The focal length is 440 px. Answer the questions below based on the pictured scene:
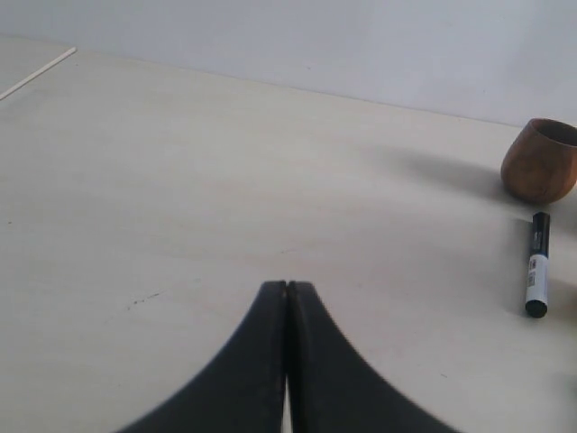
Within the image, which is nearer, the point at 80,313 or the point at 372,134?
the point at 80,313

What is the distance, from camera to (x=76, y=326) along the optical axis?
11.82 inches

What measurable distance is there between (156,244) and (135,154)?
0.144m

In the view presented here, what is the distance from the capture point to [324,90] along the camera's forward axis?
67.5cm

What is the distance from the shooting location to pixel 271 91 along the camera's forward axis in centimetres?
65.9

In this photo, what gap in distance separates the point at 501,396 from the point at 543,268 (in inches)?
5.35

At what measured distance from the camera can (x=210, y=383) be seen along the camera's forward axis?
71 mm

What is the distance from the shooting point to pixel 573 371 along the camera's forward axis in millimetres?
306

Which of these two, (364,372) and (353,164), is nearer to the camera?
(364,372)

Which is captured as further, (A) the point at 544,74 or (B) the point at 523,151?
(A) the point at 544,74

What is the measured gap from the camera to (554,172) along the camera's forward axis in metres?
0.447

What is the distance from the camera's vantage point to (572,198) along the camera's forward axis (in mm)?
499

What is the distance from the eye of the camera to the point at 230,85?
0.655 m

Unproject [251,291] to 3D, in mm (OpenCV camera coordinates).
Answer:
(-27, 73, 338)

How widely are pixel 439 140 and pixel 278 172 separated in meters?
0.247

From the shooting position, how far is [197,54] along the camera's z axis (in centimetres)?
67.0

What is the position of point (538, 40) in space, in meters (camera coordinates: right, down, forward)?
(0.334, -0.207, 0.595)

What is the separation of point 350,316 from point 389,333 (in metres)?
0.030

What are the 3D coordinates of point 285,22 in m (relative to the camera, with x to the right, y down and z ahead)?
(-0.002, -0.245, 0.627)

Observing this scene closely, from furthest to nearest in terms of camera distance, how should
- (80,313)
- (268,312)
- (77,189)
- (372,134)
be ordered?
(372,134)
(77,189)
(80,313)
(268,312)

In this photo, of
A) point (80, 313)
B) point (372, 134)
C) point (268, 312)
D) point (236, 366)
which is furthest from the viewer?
point (372, 134)

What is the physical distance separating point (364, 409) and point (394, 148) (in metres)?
0.518

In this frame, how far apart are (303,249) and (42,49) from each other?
0.549 metres
